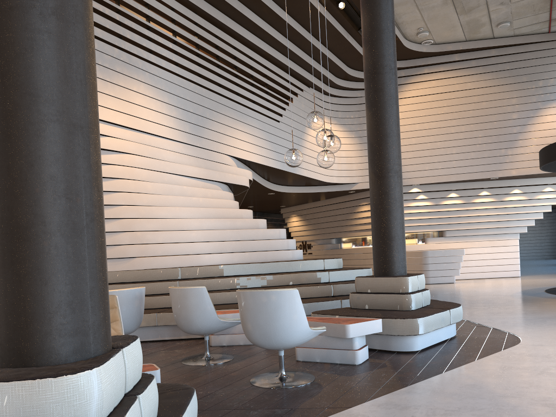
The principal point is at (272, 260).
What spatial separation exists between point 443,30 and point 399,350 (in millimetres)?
9689

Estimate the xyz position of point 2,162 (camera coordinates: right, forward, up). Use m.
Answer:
(-0.84, 1.49, 0.30)

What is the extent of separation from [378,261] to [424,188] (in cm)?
848

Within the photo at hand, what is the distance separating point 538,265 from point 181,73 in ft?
56.7

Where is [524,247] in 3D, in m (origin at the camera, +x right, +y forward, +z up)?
(14.31, 27.14, 0.74)

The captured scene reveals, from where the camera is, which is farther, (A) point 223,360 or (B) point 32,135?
(A) point 223,360

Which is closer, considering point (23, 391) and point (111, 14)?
point (23, 391)

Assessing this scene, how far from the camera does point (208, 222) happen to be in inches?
287

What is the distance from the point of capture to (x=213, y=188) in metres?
8.26

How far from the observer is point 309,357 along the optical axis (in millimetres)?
4482

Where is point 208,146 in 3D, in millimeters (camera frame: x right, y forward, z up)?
(-1096, 8240, 1952)

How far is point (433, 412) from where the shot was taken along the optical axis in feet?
9.63

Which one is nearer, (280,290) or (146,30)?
(280,290)

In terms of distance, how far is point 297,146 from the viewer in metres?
11.3

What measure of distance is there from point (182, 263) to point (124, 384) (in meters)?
5.19

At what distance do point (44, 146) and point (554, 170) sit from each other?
11.0 m

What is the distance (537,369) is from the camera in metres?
3.79

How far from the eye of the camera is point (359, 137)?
1325cm

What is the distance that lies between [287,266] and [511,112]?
8.62 meters

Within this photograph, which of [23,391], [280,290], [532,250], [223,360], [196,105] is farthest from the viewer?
[532,250]

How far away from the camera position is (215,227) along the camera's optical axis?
737 cm

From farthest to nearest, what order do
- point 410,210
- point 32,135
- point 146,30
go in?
point 410,210
point 146,30
point 32,135

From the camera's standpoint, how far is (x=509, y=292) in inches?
382
